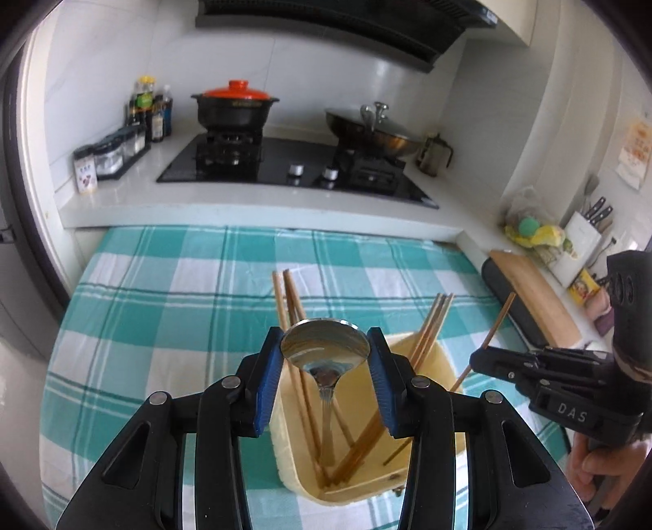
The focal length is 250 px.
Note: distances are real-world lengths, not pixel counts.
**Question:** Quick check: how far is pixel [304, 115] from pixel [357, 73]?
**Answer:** 27.8 cm

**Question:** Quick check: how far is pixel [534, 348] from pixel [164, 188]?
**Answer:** 86.3 cm

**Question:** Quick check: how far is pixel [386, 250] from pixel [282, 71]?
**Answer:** 76.1 cm

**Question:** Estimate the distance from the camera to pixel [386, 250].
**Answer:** 54.1 cm

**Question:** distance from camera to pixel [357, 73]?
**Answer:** 75.2 cm

